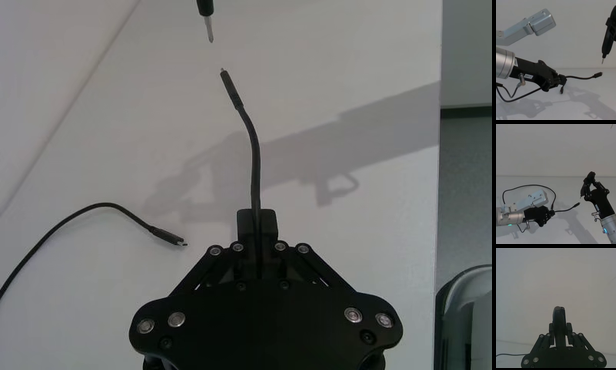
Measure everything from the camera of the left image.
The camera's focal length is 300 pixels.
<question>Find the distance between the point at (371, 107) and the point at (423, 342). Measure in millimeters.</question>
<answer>roughly 227 millimeters</answer>
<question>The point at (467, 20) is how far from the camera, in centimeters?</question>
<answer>roughly 107.1 centimeters</answer>
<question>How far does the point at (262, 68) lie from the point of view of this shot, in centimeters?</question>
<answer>roughly 40.3 centimeters</answer>
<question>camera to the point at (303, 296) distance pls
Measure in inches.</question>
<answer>roughly 4.2 inches</answer>
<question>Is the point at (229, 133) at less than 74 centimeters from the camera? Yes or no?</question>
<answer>yes</answer>
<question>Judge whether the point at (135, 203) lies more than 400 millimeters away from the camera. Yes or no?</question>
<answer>no</answer>
